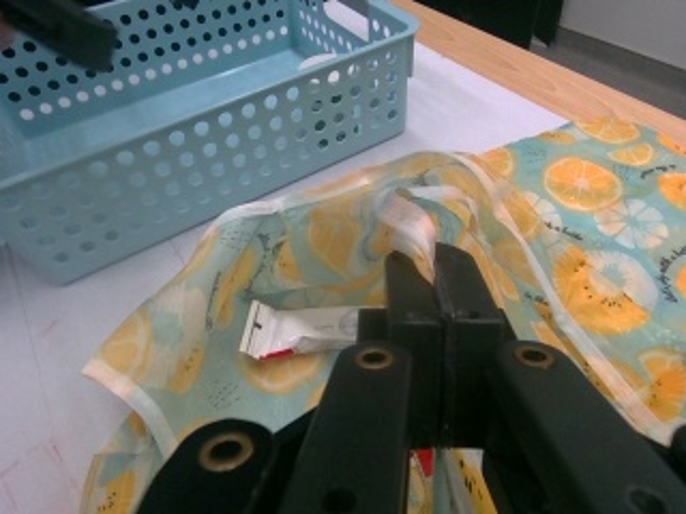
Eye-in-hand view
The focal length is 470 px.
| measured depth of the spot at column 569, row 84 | 427 mm |
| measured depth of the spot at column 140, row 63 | 431 mm |
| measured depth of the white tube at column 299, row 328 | 246 mm |
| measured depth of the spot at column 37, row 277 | 316 mm |
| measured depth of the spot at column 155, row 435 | 212 mm |
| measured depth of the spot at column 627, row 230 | 274 mm |
